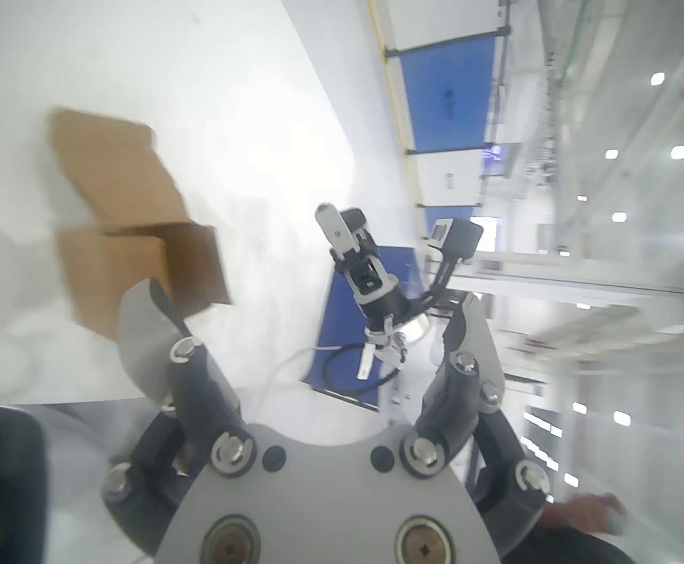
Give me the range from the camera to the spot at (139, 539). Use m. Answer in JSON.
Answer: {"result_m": 0.05}
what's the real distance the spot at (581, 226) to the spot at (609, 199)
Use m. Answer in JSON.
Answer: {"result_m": 0.73}
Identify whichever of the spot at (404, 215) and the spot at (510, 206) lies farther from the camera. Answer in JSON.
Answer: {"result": "spot at (510, 206)"}
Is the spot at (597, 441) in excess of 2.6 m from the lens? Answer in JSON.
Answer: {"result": true}
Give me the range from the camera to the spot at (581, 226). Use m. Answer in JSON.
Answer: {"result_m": 4.87}
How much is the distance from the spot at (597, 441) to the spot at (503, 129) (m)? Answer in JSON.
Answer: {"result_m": 6.74}
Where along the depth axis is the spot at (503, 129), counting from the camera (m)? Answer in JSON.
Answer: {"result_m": 4.80}
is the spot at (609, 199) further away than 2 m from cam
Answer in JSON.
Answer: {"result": true}
